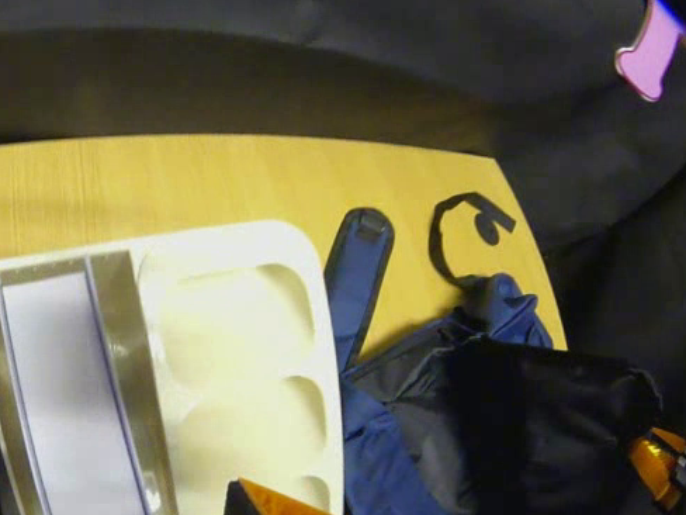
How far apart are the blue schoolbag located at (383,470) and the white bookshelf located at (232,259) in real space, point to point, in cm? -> 29.7 centimeters
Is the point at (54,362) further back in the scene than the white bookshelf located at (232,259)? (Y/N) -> N
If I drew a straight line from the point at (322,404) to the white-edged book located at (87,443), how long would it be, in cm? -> 13.9 centimeters
